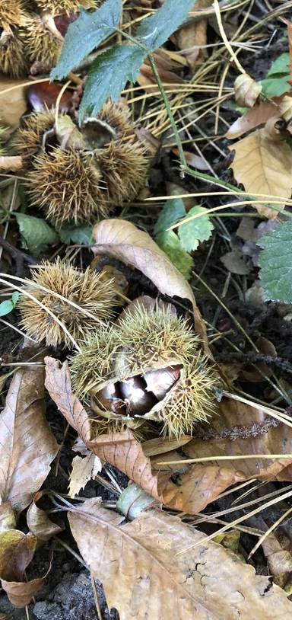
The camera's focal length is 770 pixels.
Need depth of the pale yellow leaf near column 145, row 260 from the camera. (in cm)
37.5 centimetres
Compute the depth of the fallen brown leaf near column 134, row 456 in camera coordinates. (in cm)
32.6 centimetres
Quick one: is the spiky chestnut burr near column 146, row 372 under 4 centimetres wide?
no
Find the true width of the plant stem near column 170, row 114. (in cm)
0.2 centimetres
